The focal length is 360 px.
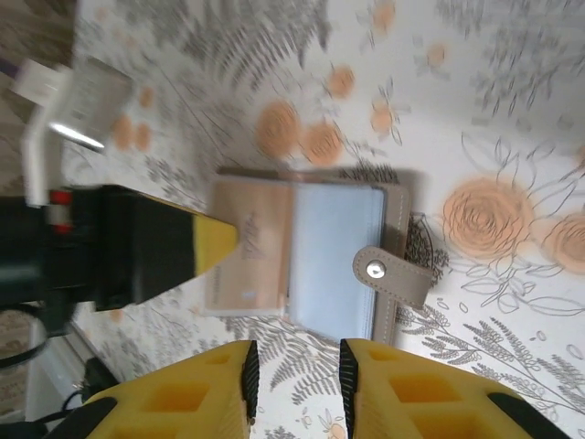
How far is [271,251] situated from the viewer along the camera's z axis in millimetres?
242

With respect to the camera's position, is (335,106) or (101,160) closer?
(335,106)

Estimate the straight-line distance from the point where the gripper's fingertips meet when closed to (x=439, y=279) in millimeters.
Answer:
124

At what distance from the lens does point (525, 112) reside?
0.164m

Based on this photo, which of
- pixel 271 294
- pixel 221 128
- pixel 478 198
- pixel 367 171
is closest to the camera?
pixel 478 198

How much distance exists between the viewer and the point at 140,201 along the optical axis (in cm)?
18.3

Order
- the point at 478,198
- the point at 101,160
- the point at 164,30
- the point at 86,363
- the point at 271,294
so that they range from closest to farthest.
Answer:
the point at 478,198
the point at 271,294
the point at 164,30
the point at 101,160
the point at 86,363

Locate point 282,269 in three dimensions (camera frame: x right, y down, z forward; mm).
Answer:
(-8, 34, 242)

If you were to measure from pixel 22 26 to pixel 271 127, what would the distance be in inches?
16.61

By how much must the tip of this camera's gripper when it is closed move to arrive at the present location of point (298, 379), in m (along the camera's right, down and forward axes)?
(0.001, 0.078, 0.159)

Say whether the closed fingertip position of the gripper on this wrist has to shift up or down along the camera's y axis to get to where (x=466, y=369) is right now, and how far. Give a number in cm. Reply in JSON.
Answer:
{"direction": "down", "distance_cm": 4.3}

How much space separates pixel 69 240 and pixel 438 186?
182 millimetres

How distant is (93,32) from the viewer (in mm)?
411

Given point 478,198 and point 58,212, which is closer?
point 58,212

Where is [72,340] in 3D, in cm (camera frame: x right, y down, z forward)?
(-30.2, 16.5, 47.9)

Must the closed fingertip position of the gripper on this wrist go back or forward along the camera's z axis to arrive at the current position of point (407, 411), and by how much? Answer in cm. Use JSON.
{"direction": "back", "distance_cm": 3.5}

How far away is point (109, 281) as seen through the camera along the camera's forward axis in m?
0.182

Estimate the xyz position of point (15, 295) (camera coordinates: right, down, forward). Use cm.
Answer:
(-12.9, 3.5, 16.3)

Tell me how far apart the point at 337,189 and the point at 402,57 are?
82 mm

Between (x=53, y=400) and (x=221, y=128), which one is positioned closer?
(x=221, y=128)

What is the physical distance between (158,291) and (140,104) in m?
0.242

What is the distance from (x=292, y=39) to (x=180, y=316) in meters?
0.255

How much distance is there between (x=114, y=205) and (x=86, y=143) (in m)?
0.034

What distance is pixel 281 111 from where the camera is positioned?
0.250 meters

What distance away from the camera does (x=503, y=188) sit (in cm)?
17.1

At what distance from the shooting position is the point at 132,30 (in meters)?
0.360

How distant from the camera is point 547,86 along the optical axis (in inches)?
6.25
